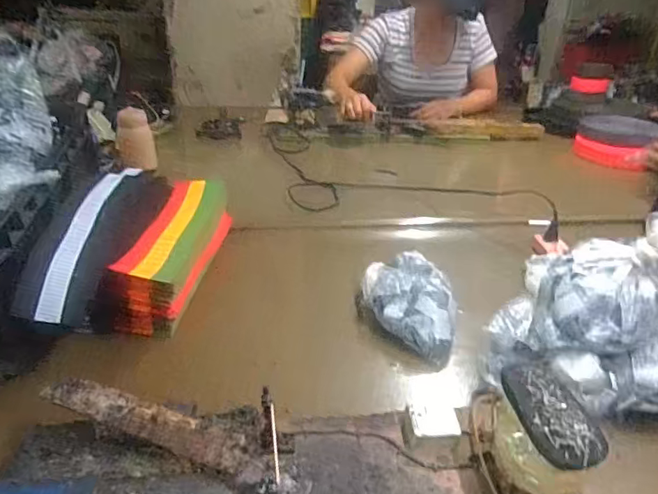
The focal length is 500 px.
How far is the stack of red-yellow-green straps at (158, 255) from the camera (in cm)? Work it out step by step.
Endpoints: (207, 180), (121, 332)
Physical size ≈ 26.8 cm
Size in the image = √((207 − 121)² + (332 − 180)²) = 175 px
Distance from the camera = focal length × physical size ÷ size in the image = 500 × 26.8 ÷ 175 = 76.6 cm
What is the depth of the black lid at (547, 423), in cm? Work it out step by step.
Endpoints: (510, 364), (590, 468)
Physical size ≈ 11.0 cm
Size in the image = √((590 − 510)² + (468 − 364)²) = 131 px
Distance from the camera = focal length × physical size ÷ size in the image = 500 × 11.0 ÷ 131 = 42.0 cm
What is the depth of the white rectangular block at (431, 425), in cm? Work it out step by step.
Endpoints: (401, 430), (461, 430)
Physical size ≈ 6.0 cm
Size in the image = 461 − 401 = 60 px
Distance from the camera = focal length × physical size ÷ size in the image = 500 × 6.0 ÷ 60 = 50.0 cm
